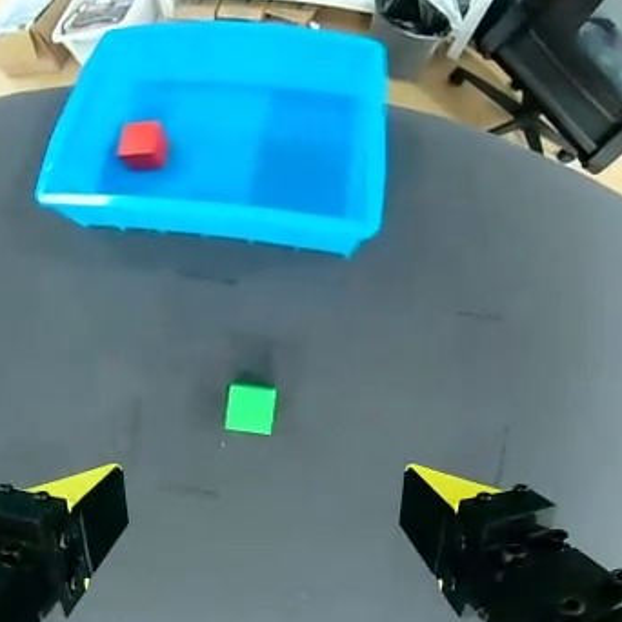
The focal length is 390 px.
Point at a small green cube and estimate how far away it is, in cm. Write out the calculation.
Location: (251, 402)
Edge pixels: (226, 405), (273, 411)
Size in pixels = √((273 - 226)² + (411 - 405)²) = 47 px
Real size ≈ 3.0 cm
Depth = focal length × real size / size in pixels = 390 × 3.0 / 47 = 24.9 cm
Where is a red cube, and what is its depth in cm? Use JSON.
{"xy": [142, 150], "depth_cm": 24.8}
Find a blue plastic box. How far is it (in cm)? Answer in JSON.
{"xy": [271, 111], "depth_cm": 28.2}
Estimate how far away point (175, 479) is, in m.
0.267
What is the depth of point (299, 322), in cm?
27.5
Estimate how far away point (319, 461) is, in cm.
27.0
